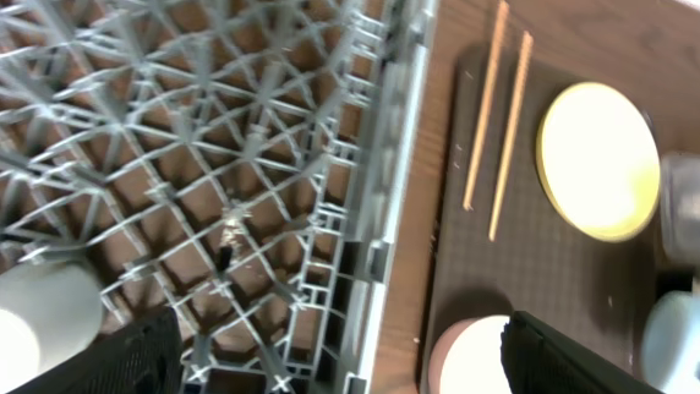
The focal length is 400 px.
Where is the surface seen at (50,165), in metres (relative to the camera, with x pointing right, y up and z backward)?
(-0.228, 0.024, -0.296)

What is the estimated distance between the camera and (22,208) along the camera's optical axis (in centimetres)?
29.2

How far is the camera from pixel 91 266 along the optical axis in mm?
304

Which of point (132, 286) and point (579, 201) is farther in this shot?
point (579, 201)

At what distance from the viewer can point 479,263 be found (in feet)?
1.39

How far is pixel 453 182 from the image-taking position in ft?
1.39

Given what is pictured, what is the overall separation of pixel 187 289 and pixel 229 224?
0.06 metres

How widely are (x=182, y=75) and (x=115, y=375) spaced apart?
311mm

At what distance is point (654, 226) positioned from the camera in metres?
0.51

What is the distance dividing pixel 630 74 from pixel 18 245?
69.9 centimetres

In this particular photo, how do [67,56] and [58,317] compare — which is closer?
[58,317]

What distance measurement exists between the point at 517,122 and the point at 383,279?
286 millimetres

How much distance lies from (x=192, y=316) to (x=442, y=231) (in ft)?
0.81

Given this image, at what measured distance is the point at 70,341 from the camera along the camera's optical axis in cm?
24.7

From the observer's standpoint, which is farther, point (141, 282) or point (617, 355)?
point (617, 355)

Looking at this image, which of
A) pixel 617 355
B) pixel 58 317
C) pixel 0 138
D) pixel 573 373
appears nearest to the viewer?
pixel 573 373

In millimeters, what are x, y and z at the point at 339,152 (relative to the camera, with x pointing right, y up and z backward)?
(-10, 42, -376)

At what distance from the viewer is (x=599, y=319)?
466 millimetres

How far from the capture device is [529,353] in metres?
0.09

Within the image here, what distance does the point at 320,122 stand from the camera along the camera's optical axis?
367 millimetres

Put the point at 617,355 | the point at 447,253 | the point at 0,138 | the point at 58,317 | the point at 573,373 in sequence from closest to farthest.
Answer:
the point at 573,373, the point at 58,317, the point at 0,138, the point at 447,253, the point at 617,355

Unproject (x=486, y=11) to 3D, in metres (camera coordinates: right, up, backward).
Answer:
(0.162, 0.220, -0.467)

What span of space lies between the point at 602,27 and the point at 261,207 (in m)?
0.51
